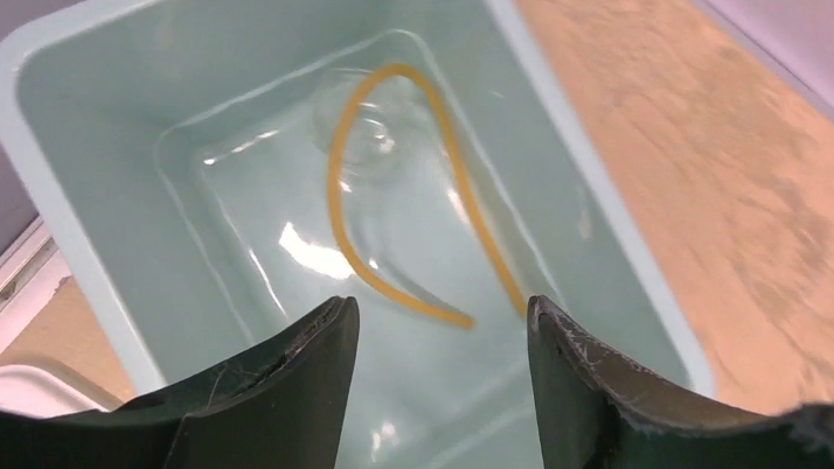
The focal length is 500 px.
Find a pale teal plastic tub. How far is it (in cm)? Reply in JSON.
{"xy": [148, 89], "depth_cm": 25.0}
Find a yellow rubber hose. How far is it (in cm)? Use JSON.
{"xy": [396, 69], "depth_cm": 35.0}
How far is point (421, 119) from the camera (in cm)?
36.2
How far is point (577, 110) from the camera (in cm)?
38.8
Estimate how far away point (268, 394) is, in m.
0.08
